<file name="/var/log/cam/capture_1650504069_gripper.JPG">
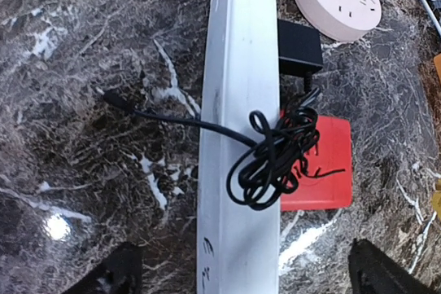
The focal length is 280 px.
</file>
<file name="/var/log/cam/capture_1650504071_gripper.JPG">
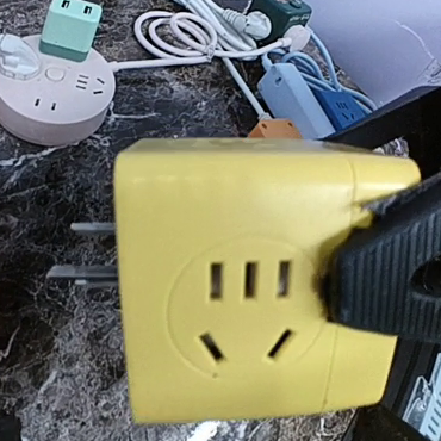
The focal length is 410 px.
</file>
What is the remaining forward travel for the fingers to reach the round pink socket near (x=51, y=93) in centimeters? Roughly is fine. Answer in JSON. {"answer_cm": 24}
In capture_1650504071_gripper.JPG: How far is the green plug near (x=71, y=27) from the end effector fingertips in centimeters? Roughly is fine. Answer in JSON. {"answer_cm": 29}
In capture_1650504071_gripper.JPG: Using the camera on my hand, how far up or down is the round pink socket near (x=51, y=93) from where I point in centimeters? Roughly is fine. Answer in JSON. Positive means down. {"down_cm": -6}
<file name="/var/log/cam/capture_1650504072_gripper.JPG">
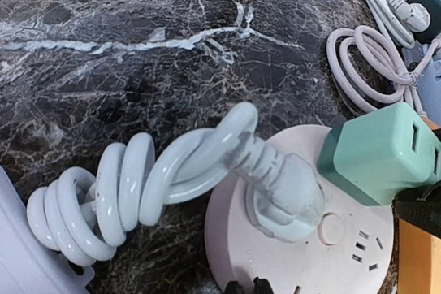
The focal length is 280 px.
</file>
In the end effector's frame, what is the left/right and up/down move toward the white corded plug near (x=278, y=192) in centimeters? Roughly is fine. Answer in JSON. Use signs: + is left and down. {"left_cm": -1, "down_cm": -4}
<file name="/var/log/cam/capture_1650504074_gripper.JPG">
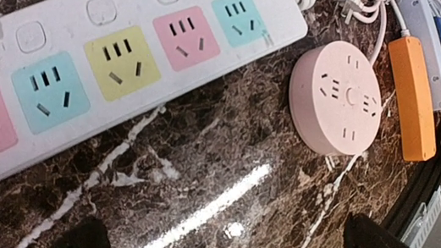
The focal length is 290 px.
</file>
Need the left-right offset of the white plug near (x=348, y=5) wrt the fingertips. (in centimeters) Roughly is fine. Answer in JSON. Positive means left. {"left_cm": -12}
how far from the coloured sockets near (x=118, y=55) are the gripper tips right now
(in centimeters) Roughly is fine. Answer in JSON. {"answer_cm": 11}
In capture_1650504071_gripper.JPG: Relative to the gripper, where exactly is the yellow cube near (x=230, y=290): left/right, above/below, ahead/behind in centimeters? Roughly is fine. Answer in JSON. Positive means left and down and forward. {"left_cm": -1, "down_cm": -5, "forward_cm": 0}
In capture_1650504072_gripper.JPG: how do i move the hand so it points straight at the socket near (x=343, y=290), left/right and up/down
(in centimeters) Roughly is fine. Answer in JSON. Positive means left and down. {"left_cm": -4, "down_cm": 2}
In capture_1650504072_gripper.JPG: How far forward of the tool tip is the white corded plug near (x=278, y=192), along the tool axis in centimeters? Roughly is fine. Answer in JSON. {"answer_cm": 1}
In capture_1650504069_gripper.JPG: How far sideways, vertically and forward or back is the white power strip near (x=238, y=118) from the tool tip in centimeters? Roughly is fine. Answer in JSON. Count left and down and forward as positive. {"left_cm": 1, "down_cm": -3, "forward_cm": 6}
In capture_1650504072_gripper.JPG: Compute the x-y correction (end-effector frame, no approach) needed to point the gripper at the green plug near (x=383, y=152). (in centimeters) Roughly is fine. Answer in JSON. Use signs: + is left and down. {"left_cm": -5, "down_cm": -5}
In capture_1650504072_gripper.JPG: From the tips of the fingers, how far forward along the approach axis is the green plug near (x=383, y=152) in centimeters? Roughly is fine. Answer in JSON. {"answer_cm": 2}
